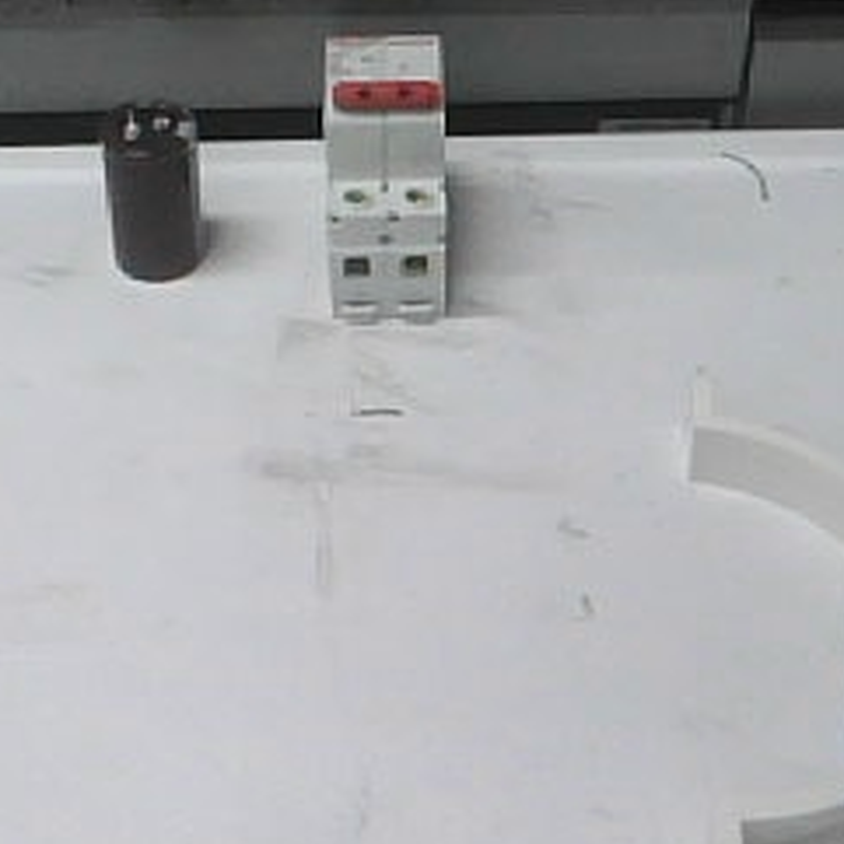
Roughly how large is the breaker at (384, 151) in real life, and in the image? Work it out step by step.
True span ≈ 8.5 cm
Edge pixels: (381, 36), (390, 316)
Span in the image = √((390 - 381)² + (316 - 36)²) = 280 px
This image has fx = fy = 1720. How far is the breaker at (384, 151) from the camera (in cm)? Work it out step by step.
Distance = focal length × true span / span in the image = 1720 × 8.5 / 280 = 52.2 cm
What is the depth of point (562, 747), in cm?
40.8
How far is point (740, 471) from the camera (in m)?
0.46
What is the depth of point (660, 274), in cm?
53.8
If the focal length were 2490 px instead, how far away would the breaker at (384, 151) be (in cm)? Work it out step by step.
Distance = focal length × true span / span in the image = 2490 × 8.5 / 280 = 75.6 cm
